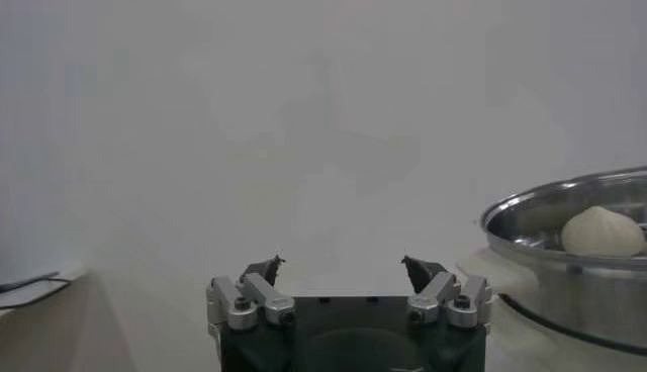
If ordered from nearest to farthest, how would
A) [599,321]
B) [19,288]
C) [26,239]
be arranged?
[599,321]
[19,288]
[26,239]

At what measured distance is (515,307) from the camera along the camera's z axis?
315mm

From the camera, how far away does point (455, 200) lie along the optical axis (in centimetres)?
66.6

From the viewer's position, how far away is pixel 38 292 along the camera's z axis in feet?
1.754

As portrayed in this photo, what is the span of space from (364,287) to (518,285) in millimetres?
425

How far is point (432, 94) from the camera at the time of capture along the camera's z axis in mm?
629

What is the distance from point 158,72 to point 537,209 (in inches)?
25.15

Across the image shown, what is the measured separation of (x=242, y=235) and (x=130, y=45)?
392 millimetres

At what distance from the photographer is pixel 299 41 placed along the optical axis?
1.967ft

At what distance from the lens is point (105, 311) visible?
0.661 m

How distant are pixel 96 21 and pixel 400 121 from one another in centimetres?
56.7

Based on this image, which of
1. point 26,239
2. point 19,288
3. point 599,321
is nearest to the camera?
point 599,321

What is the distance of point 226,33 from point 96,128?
292mm

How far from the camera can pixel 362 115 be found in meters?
0.627

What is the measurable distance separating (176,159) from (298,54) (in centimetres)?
29.7

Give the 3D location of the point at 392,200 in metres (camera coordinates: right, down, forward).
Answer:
(0.134, 0.026, 0.657)

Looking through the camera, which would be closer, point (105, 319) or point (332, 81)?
point (332, 81)

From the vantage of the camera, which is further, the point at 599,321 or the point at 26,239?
the point at 26,239

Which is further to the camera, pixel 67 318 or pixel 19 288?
pixel 67 318

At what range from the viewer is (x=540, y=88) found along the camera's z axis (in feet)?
2.095

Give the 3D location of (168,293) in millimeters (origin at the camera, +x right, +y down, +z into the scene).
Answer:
(-314, 212, 661)

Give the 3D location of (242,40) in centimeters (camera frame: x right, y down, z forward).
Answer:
(-14.8, -26.2, 59.2)

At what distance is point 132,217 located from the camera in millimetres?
630
